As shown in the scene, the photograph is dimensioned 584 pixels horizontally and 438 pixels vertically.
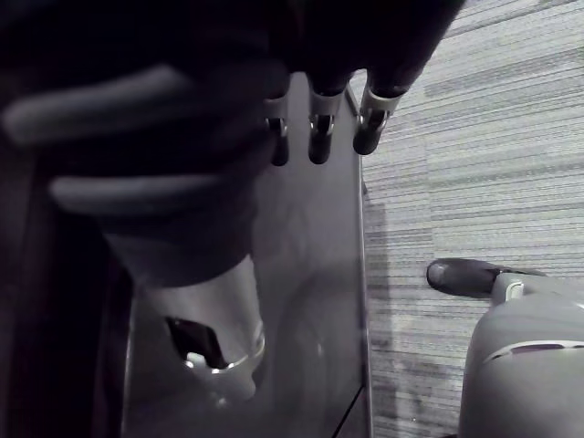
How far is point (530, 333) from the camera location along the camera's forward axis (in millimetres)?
178

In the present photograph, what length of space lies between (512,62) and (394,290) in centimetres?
54.1

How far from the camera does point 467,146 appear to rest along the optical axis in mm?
583

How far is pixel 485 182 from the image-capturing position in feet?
1.828

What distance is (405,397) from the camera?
557mm

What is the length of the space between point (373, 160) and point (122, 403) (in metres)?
0.687

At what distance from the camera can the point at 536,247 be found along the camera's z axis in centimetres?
50.4

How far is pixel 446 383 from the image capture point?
531 mm

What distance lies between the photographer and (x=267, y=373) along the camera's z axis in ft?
0.472

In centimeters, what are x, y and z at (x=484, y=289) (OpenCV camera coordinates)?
(37.8, 11.4, 51.5)

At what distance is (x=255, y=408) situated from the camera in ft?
0.415

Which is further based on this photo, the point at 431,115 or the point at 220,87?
the point at 431,115

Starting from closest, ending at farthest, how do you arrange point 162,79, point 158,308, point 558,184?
point 162,79, point 158,308, point 558,184

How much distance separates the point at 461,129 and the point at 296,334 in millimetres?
628

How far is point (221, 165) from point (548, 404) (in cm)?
19.4

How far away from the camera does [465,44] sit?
0.618m

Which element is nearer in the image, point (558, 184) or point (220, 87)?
point (220, 87)

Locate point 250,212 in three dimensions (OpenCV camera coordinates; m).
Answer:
(-0.008, -0.004, 0.062)

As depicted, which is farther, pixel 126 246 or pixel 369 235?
pixel 369 235

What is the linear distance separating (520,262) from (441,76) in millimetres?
438

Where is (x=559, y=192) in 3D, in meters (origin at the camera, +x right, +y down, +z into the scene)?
(0.509, -0.068, 0.500)

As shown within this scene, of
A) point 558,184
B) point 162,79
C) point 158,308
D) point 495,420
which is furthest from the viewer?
point 558,184

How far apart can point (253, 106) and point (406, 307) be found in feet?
2.049
